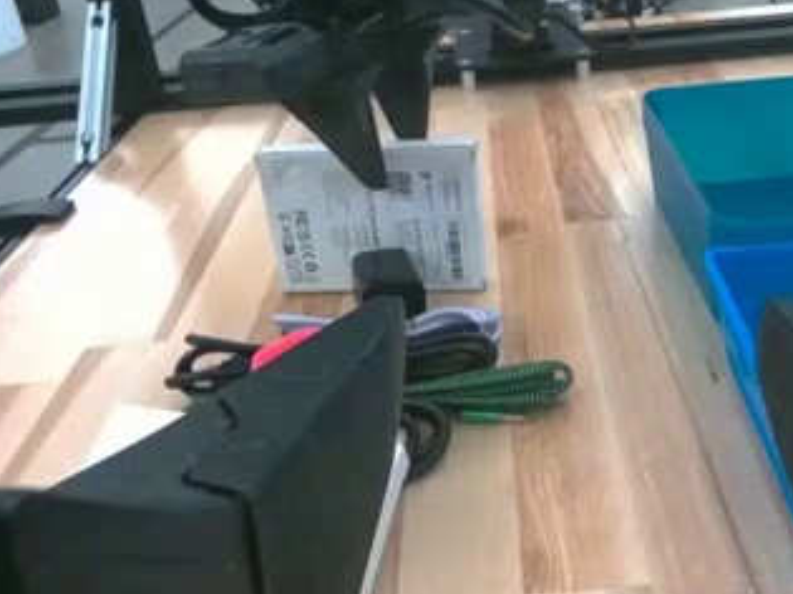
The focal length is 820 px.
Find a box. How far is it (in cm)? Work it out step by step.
Location: (338, 220)
Edge pixels: (269, 221), (481, 214)
Span in the image = sqrt((481 - 269)**2 + (221 - 214)**2) = 212 px
Actual span ~ 11.6 cm
Depth = focal length * actual span / span in the image = 820 * 11.6 / 212 = 44.9 cm
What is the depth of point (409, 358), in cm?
37.5
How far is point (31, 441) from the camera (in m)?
0.37
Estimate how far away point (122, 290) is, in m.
0.48
